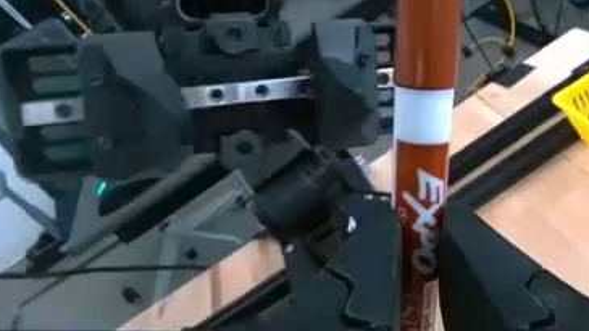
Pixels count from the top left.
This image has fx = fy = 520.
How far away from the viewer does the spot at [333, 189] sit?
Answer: Looks like 0.489 m.
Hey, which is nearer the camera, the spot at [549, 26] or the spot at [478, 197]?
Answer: Pretty sure it's the spot at [478, 197].
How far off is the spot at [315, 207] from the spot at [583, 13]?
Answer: It comes to 1.867 m.
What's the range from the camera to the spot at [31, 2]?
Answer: That's 3.045 m.
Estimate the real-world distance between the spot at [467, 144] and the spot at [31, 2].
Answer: My estimate is 3.076 m.
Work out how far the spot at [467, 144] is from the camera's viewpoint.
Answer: 0.591 m, roughly.
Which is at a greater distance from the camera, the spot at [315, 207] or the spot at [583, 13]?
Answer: Looks like the spot at [583, 13].
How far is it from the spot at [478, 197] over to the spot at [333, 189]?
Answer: About 0.150 m.
